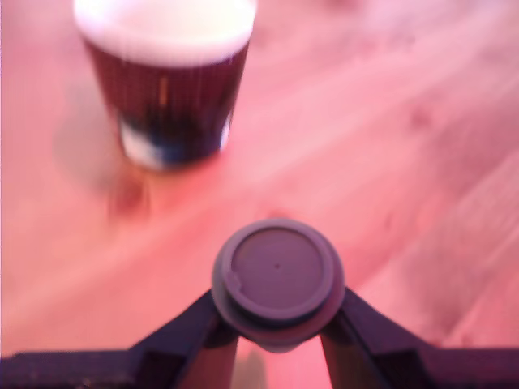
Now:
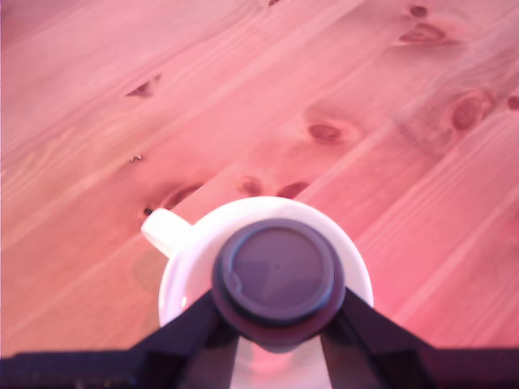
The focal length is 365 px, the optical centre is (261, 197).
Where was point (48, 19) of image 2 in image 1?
out of view
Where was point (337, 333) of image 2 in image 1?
on the gripper
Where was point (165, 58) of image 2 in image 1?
out of view
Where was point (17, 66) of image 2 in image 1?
out of view
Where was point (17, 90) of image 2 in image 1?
out of view
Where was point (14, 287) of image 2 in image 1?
out of view
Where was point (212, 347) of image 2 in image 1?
on the gripper
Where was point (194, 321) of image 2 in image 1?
on the gripper
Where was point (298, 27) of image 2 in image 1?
out of view
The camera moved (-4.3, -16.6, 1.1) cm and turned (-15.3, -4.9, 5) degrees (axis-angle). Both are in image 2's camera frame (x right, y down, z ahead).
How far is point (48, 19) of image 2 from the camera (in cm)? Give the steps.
Match in image 1: out of view, so can't triangulate
Depth by eye ≈ 29.9 cm
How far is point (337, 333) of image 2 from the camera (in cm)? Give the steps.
Match in image 1: it moves with the camera, so can't triangulate
Depth by eye ≈ 9.3 cm
